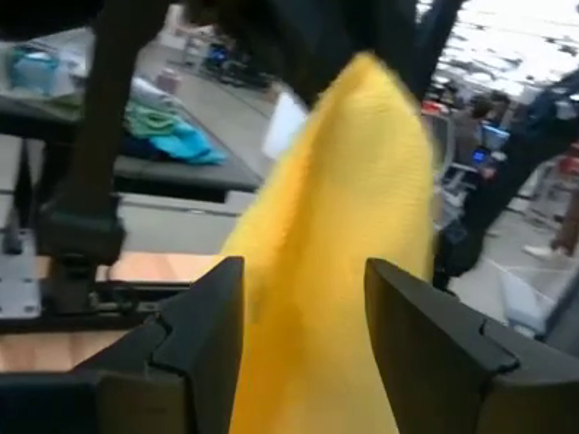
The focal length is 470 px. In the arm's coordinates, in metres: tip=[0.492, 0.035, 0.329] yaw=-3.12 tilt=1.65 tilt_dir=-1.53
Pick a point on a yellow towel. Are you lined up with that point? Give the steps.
Yellow towel: pixel (337, 213)
Going straight down, the gripper lands at: (299, 299)
Offset right in the picture ≈ 0.004 m
Offset up in the picture ≈ 0.008 m
Picture right, in the arm's axes = (cos(yaw), sin(yaw)) = (cos(-3.12), sin(-3.12)) = (-1.000, -0.022)
Picture up, in the arm's axes = (-sin(yaw), cos(yaw)) = (0.022, -1.000)
Move = offset right · picture right + offset up · picture up = 0.004 · (-1.000, -0.022) + 0.008 · (0.022, -1.000) = (-0.004, -0.008) m
Goal = tip + move = (0.492, 0.035) + (-0.004, -0.008) = (0.488, 0.027) m
Length of the move = √((-0.004)² + (-0.008)²) = 0.009 m
Lined up (within 0.02 m)? 0.009 < 0.02, so yes
